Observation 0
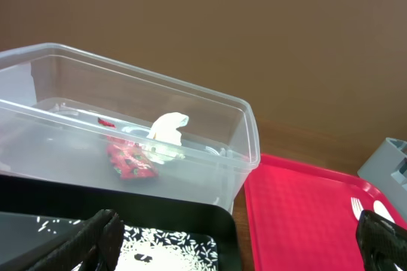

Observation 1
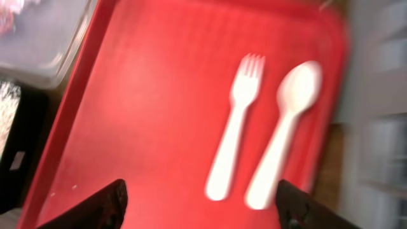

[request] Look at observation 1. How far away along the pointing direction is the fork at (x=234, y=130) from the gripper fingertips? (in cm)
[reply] 12.6
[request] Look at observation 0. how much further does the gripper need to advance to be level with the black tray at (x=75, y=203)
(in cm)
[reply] 11.8
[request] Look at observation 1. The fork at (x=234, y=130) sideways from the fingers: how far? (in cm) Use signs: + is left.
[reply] -3.6
